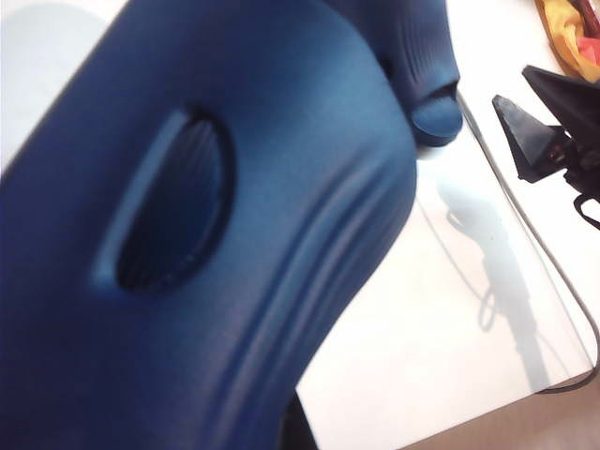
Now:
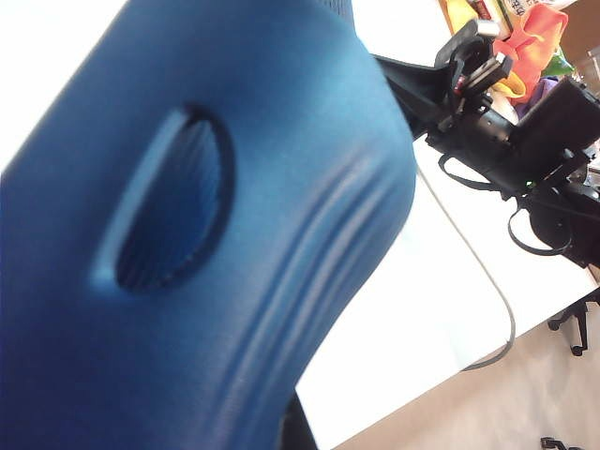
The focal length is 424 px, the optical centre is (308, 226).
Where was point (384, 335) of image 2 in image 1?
[450, 347]
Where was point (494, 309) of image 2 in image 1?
[579, 332]
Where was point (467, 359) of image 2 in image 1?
[542, 382]
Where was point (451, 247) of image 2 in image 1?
[533, 262]
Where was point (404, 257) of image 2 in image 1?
[477, 269]
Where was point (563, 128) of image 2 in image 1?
out of view
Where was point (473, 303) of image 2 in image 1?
[555, 323]
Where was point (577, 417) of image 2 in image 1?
out of view
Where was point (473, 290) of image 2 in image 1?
[556, 309]
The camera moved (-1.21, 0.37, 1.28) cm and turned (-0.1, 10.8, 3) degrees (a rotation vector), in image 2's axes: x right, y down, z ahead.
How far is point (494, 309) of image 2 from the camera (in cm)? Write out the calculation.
Same point in image 1: (579, 332)
Lens distortion: small
Corrected for the turn = (579, 332) rotated by (0.1, -10.8, -3) degrees = (482, 310)
Shift in x = 482 - 494 = -12 px
Pixels from centre = 482 - 308 = 174 px
Depth = (focal length · move right - pixels from centre · move ahead) / shift = (424 · (-1.21) - 174 · 1.28) / (-12) = (-513.04 - 222.72) / (-12) = -735.76 / (-12) = 61.3 cm
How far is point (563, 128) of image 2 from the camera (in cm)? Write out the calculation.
Same point in image 1: out of view, so can't triangulate
Estimated depth ≈ 37.8 cm
